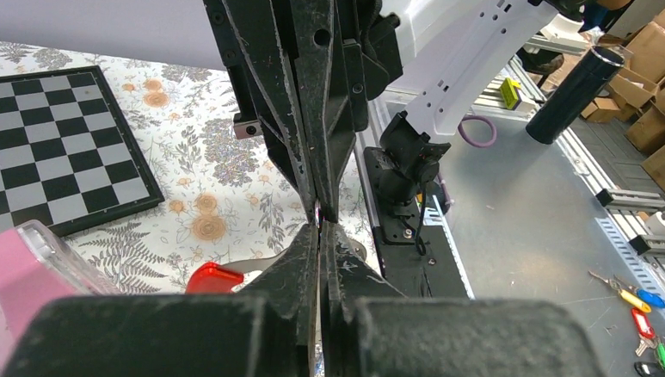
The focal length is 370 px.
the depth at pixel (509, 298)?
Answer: 54 cm
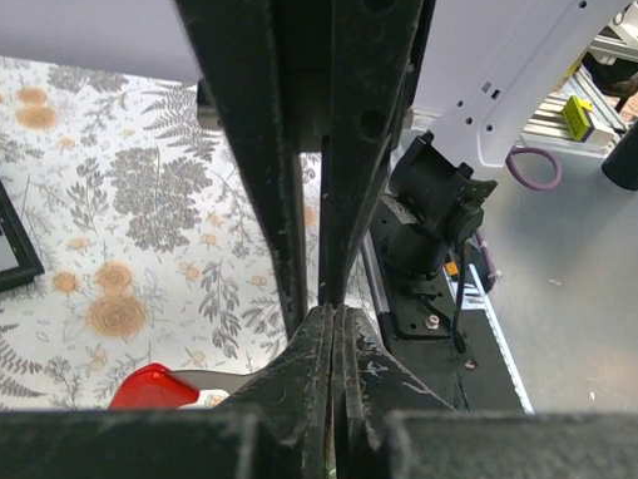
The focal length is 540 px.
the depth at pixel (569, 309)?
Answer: 60 cm
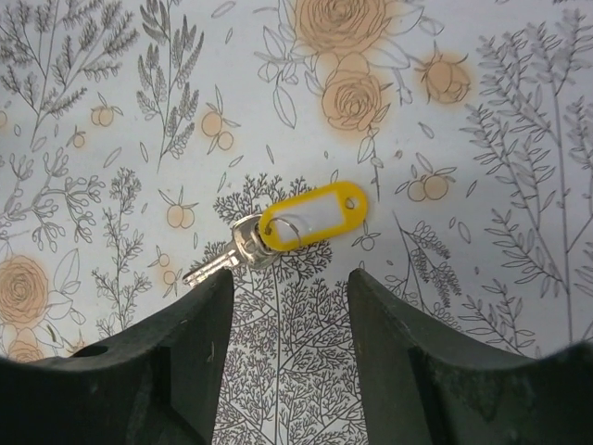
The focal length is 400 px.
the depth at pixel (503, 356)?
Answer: 7 cm
